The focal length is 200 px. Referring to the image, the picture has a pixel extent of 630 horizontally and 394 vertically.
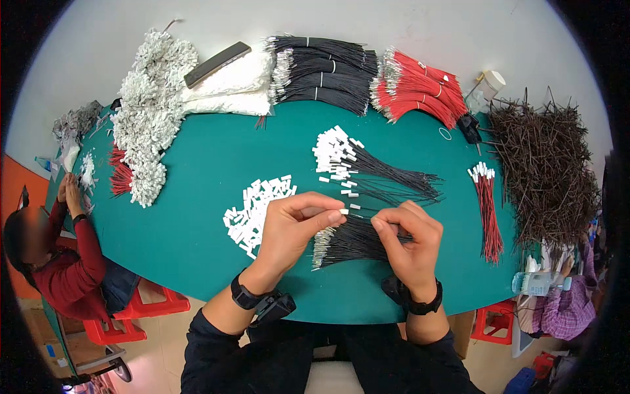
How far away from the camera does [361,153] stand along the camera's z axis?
15.20 inches

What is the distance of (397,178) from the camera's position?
14.83 inches

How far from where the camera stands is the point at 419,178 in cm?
37.9

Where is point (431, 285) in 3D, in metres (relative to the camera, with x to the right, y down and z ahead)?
(0.163, 0.113, 0.218)

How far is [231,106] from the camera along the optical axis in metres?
0.401

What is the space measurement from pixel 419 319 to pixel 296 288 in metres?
0.234

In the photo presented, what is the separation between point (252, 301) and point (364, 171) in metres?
0.306

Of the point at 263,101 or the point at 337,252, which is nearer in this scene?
the point at 337,252

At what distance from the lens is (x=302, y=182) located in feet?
1.267

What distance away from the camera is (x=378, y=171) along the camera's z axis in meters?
0.382

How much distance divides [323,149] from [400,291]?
28.6 centimetres

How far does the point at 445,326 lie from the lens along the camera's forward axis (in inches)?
10.00

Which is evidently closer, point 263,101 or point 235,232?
point 235,232

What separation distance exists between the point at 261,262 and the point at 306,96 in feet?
1.211

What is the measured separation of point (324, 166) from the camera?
0.382m

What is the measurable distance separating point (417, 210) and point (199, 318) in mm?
370

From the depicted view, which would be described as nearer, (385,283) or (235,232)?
(385,283)

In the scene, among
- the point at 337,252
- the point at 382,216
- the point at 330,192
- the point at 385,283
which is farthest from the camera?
the point at 330,192

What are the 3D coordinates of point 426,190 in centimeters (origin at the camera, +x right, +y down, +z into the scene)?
(24.6, -2.3, 37.8)

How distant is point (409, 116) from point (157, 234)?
2.211ft

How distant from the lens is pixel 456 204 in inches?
14.67

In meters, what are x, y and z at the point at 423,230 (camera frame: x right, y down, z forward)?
(0.124, 0.032, 0.196)

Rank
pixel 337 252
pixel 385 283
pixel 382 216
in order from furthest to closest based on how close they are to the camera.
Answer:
1. pixel 337 252
2. pixel 385 283
3. pixel 382 216
